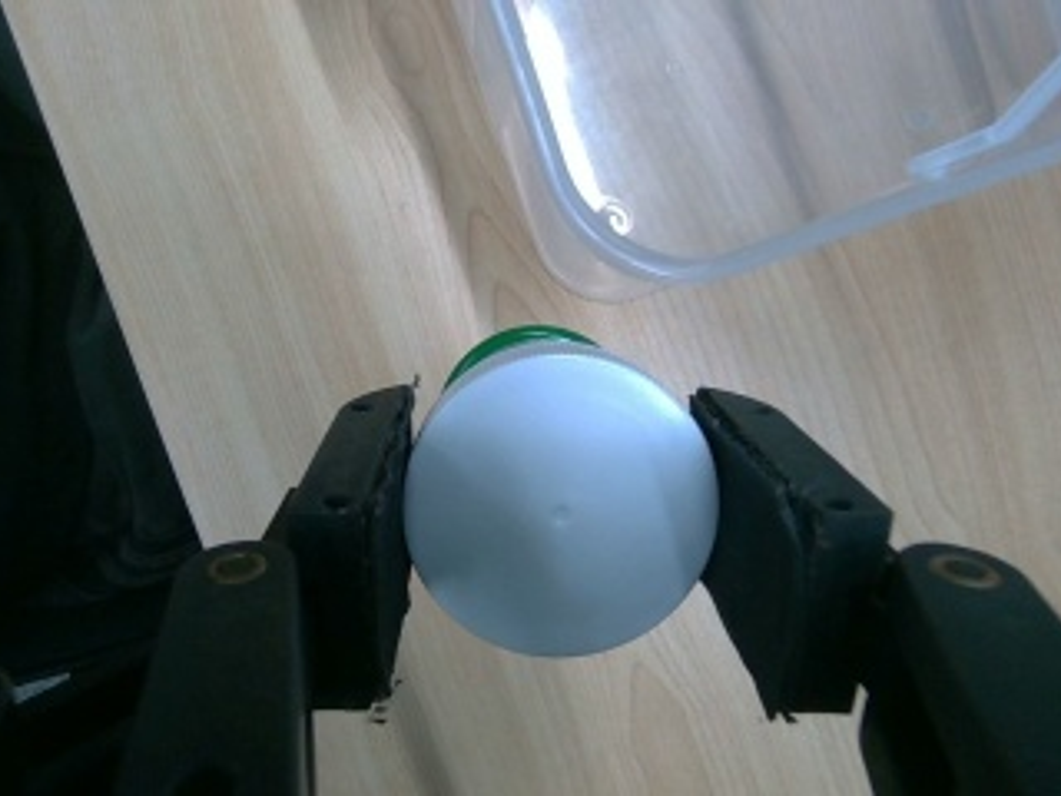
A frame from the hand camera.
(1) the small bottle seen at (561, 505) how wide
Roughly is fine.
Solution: I'd estimate 4 cm.
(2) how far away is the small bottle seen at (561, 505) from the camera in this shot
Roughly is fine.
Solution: Estimated at 9 cm.
